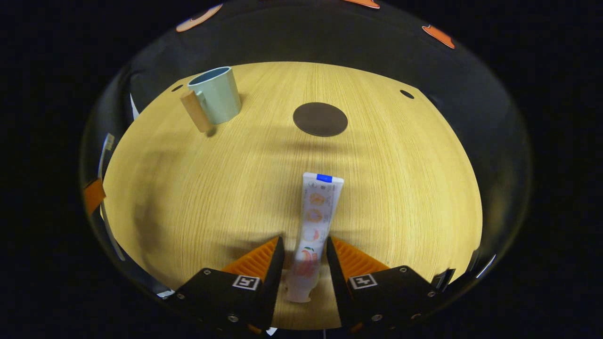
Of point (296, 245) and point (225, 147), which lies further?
point (225, 147)

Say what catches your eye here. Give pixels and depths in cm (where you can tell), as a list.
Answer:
- cup (214, 96): 17.4 cm
- table (405, 188): 18.0 cm
- white toothpaste tube (316, 212)

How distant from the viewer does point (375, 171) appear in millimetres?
192

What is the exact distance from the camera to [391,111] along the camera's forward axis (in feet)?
0.89

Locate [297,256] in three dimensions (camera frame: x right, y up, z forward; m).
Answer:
(-0.005, -0.090, 0.124)

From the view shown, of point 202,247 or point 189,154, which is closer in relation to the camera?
point 202,247

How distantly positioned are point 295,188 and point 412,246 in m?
0.19

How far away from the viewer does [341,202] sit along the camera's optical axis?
0.555ft

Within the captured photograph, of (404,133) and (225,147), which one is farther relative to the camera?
(404,133)

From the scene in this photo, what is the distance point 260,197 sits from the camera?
0.550 feet

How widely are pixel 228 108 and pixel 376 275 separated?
29.7cm

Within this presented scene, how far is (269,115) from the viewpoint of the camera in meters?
0.24

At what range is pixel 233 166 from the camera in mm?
186

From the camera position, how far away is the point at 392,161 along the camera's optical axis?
7.93 inches

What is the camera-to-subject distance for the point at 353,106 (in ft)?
0.87

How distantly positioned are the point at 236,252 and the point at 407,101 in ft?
1.77

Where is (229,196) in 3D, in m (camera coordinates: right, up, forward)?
(-0.088, -0.031, 0.167)

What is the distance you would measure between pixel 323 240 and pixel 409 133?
281 millimetres
